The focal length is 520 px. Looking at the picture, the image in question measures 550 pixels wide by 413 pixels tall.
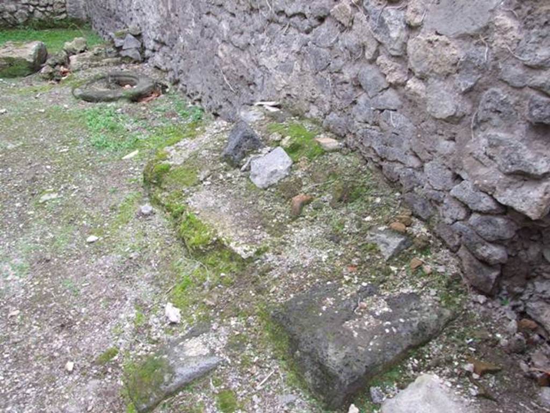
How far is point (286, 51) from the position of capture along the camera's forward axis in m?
3.27

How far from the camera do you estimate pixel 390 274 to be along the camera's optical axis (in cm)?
215

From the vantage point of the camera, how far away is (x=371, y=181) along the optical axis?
8.49 ft

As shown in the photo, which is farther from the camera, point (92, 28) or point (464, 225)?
point (92, 28)

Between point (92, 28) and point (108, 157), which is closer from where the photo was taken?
point (108, 157)

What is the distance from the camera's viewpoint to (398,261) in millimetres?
2189

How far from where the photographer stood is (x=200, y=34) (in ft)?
14.9

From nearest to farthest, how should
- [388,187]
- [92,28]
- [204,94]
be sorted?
[388,187] < [204,94] < [92,28]

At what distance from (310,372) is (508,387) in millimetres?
680

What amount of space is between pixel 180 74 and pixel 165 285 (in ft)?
10.5

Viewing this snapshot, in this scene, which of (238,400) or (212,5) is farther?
(212,5)

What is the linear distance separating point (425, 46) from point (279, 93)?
1479 millimetres

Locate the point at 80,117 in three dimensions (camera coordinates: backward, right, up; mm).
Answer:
(-4641, -1748, 798)

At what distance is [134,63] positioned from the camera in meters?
6.12

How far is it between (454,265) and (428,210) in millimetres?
274

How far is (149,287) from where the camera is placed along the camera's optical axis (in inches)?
99.7

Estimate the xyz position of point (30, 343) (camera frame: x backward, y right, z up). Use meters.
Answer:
(-2.30, -1.09, -0.61)

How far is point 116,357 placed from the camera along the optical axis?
7.17ft

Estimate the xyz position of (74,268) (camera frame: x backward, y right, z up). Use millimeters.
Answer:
(-2738, -1060, -329)

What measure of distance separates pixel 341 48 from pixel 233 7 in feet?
4.67

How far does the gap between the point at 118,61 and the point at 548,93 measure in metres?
5.46

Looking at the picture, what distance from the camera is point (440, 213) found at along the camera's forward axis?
220cm

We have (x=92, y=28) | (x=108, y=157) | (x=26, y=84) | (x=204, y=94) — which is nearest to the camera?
(x=108, y=157)
